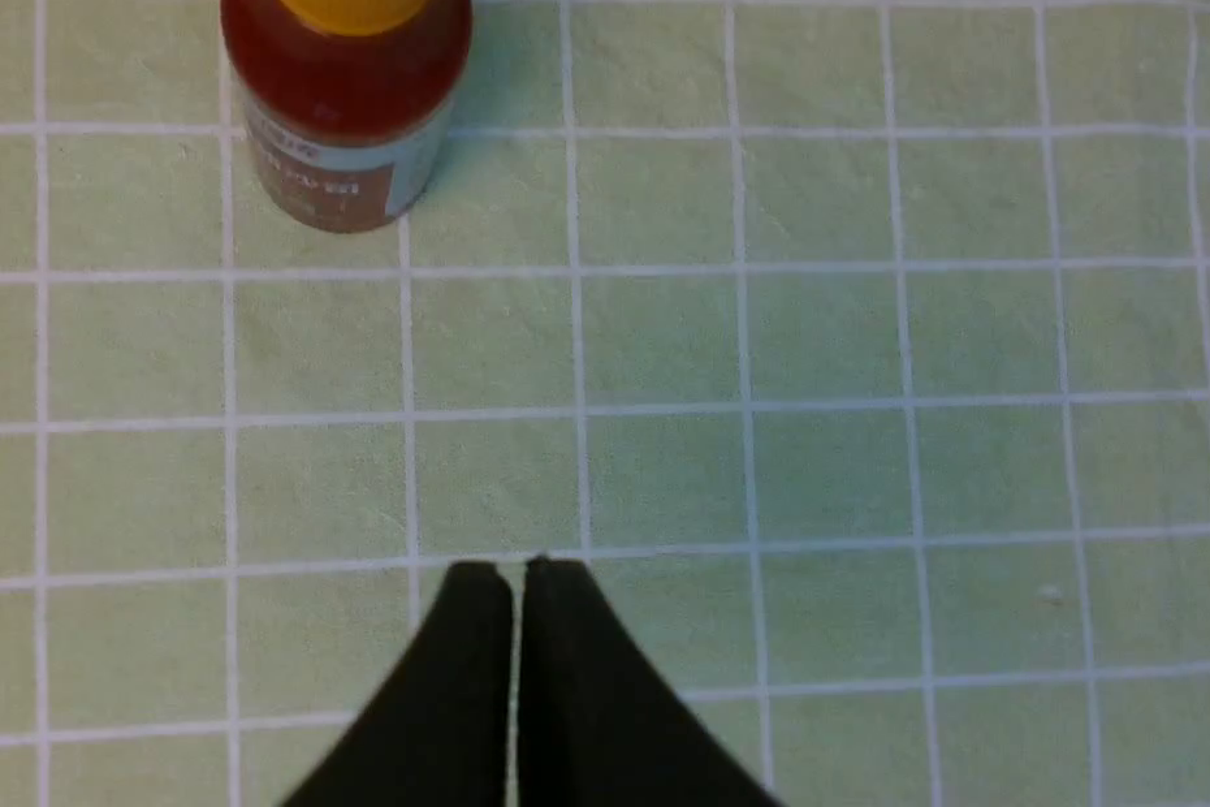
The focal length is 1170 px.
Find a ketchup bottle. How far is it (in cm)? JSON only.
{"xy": [348, 1], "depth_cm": 19.4}
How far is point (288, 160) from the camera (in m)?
0.26
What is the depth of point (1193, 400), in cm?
34.9
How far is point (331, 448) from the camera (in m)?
0.32
